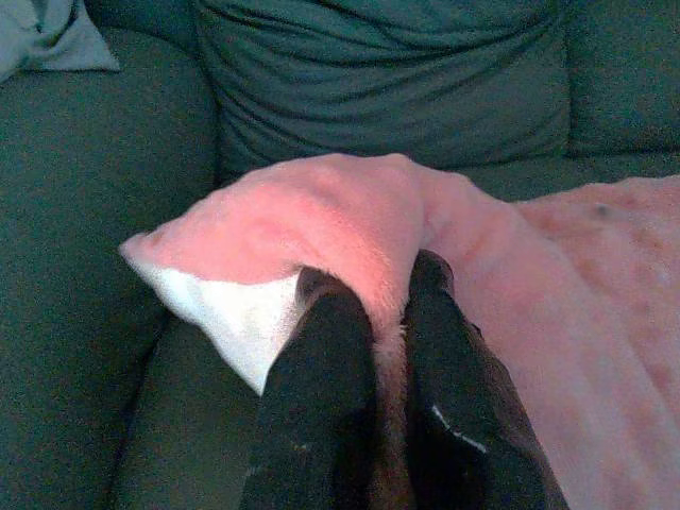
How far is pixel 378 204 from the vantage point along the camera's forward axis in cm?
9.2

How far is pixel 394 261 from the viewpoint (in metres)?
0.078

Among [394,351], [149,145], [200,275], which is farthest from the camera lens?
[149,145]

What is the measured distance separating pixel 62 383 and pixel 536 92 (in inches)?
23.80

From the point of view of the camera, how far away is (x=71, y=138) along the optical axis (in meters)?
0.319

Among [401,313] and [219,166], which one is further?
[219,166]

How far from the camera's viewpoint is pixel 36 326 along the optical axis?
0.703 feet

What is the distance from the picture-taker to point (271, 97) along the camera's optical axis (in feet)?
1.671

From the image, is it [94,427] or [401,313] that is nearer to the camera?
[401,313]

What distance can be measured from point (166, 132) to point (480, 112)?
37.8 cm

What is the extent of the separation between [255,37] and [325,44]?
81 mm

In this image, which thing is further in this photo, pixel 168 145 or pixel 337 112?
pixel 337 112

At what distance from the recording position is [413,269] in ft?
0.276

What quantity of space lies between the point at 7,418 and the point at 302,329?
0.194 metres

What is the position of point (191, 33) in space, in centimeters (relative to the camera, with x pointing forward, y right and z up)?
(53.7, -19.2, 27.8)

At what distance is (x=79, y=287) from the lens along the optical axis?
24.6cm

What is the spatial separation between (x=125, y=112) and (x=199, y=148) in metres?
0.098

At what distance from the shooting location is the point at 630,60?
584 mm

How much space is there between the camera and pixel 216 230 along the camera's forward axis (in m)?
0.126

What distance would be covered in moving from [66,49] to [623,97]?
2.208 feet

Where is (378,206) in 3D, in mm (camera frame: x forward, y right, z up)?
(92, 7, 10)

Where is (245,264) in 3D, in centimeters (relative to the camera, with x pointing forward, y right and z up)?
(11.0, -2.5, -0.2)

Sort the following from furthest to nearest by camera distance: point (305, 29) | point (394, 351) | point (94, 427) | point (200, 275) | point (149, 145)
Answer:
point (305, 29)
point (149, 145)
point (94, 427)
point (200, 275)
point (394, 351)
